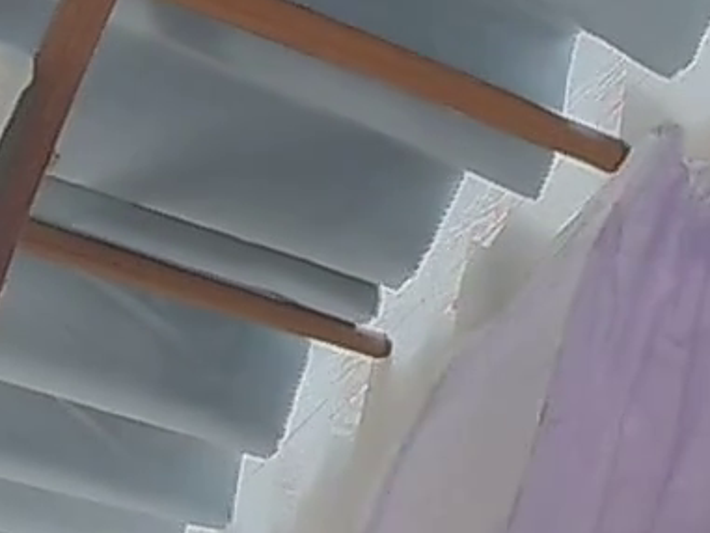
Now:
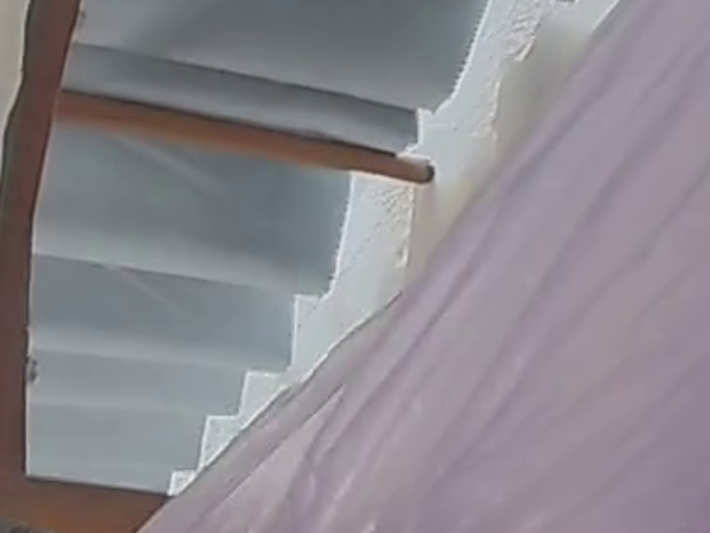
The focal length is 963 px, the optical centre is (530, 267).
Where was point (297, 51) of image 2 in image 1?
[266, 216]
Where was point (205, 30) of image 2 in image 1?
[179, 183]
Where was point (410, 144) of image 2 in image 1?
[371, 317]
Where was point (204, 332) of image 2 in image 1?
[144, 478]
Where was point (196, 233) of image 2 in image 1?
[148, 380]
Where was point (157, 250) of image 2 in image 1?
[107, 391]
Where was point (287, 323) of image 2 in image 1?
[231, 480]
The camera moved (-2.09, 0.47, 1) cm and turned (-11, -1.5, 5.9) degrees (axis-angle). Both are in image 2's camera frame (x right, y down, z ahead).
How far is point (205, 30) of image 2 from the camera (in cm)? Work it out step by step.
Match in image 1: (179, 183)
Lens distortion: too large to triangulate
Depth ≈ 71.7 cm
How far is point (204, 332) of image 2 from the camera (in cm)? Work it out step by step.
Match in image 1: (144, 478)
Lens distortion: too large to triangulate
Depth ≈ 103.0 cm
